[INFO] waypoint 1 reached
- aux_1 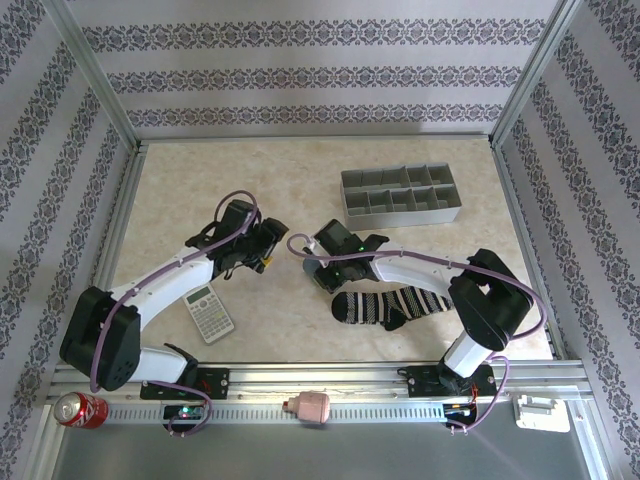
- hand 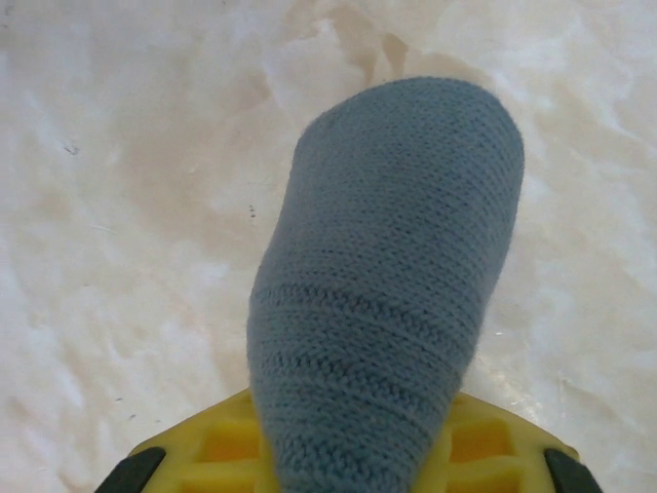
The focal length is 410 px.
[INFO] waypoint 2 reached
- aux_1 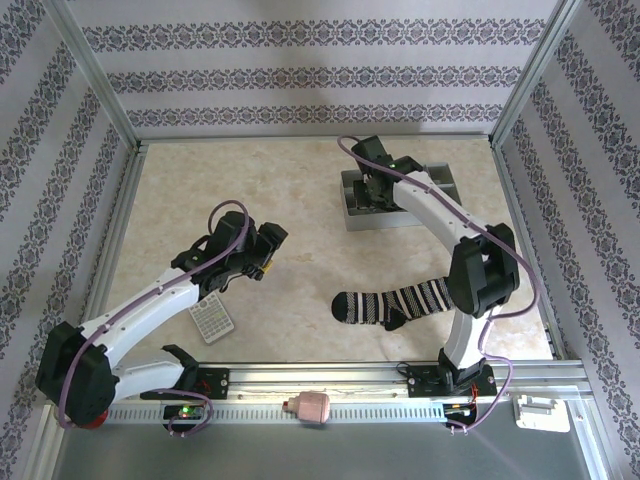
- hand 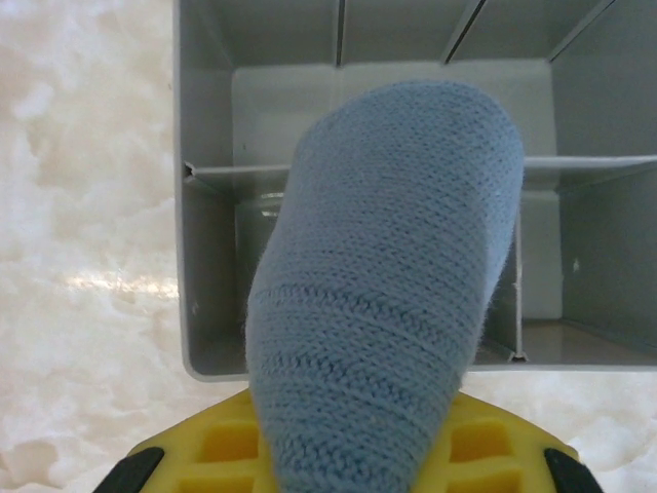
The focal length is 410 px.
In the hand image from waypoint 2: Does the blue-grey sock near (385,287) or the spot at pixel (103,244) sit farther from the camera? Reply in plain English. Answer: Between the blue-grey sock near (385,287) and the spot at pixel (103,244), the greater distance from the camera belongs to the spot at pixel (103,244).
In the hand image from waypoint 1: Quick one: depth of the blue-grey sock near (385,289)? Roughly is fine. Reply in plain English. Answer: As far as I can tell, the blue-grey sock near (385,289) is 58 millimeters from the camera.
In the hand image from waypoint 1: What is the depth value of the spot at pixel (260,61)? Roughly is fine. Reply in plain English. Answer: From the lens, the spot at pixel (260,61) is about 139 millimeters away.
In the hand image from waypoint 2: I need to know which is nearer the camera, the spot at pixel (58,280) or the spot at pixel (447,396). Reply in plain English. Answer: Of the spot at pixel (58,280) and the spot at pixel (447,396), the lower depth value goes to the spot at pixel (447,396).
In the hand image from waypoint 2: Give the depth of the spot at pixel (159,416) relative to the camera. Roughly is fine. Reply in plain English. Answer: Measured from the camera, the spot at pixel (159,416) is 225 millimeters away.
